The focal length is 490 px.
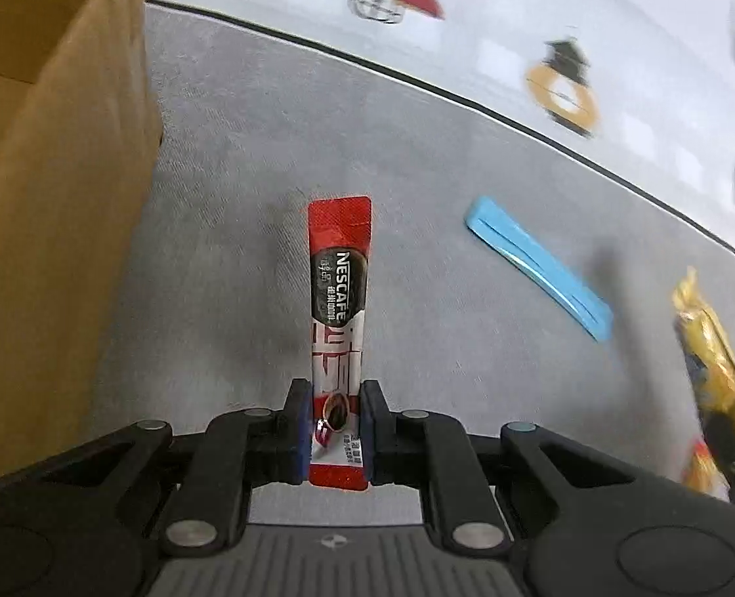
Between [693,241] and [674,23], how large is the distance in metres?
0.168

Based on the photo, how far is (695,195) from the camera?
1.021 feet

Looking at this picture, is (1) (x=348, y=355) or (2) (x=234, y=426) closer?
(2) (x=234, y=426)

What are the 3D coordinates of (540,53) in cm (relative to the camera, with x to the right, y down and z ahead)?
(11.6, -15.9, 27.9)

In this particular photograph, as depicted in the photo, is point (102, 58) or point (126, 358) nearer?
point (102, 58)

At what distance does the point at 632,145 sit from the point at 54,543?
0.363m

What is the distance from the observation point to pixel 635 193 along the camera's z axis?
0.291 meters

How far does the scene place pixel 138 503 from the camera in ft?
0.226

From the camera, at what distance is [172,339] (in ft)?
0.640

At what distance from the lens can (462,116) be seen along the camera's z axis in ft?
0.843

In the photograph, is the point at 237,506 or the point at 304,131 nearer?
the point at 237,506

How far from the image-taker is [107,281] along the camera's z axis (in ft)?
0.565

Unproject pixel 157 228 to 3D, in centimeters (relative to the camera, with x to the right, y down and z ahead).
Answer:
(-9.3, -3.1, 20.2)

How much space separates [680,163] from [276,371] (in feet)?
1.072

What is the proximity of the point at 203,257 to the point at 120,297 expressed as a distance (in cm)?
4.1

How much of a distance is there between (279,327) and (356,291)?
6.7cm

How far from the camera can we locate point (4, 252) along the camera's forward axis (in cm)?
8.1

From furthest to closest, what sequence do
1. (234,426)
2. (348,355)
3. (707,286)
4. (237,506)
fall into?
1. (707,286)
2. (348,355)
3. (234,426)
4. (237,506)

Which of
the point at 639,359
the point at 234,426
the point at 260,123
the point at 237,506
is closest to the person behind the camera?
the point at 237,506

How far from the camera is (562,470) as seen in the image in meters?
0.083

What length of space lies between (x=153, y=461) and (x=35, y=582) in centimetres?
3.7

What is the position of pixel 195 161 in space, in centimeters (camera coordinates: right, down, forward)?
(-8.0, -6.4, 21.3)

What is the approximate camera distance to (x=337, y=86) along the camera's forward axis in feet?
0.788
